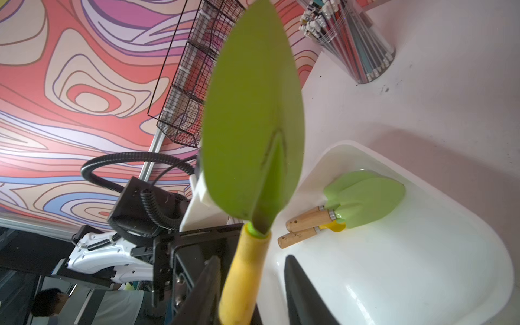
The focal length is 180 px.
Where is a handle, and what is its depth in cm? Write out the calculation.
Position in the image: (289, 238)
Edge pixels: (278, 243), (316, 228)
Size in pixels = √((316 - 278)² + (243 - 228)²) = 41 px
Actual size ≈ 8.1 cm
Distance = focal length × actual size / size in pixels = 180 × 8.1 / 41 = 35.6 cm
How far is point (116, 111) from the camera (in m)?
0.562
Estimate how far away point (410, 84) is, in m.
0.319
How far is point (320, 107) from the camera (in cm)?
51.5
